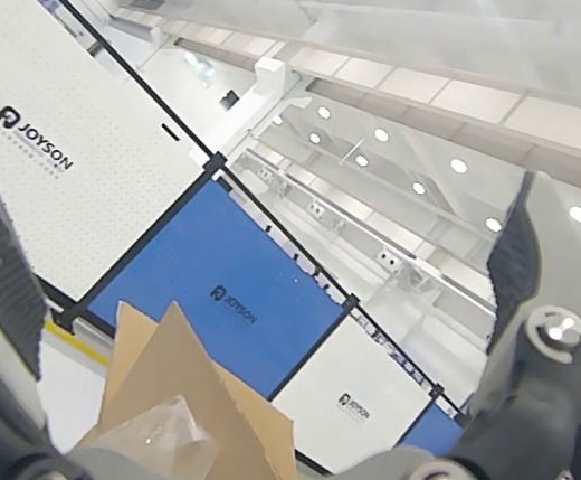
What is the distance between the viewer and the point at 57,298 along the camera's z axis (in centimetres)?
266.1

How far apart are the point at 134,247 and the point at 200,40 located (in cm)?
1015.2

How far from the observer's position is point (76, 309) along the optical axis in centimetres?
273.2

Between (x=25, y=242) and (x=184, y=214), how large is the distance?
0.792 meters

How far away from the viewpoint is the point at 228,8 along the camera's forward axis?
487.28 inches

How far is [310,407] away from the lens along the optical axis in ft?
12.608

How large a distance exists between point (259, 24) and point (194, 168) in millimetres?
10495

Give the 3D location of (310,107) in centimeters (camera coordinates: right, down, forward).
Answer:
(47.5, -294.3, 1179.5)

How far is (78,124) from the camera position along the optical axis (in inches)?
92.20

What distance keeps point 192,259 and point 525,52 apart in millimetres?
8145

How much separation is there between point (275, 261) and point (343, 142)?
886.2 cm

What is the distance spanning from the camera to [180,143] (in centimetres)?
261.8

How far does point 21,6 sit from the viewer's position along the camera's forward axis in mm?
2015

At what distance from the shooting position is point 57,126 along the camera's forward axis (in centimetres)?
230.0

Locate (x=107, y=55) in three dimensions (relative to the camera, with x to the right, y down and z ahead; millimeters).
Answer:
(-823, -827, 2270)

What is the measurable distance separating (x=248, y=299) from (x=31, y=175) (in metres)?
1.429

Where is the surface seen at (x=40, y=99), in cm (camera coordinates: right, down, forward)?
(-109.9, -61.0, 221.3)

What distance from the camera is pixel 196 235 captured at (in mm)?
2880
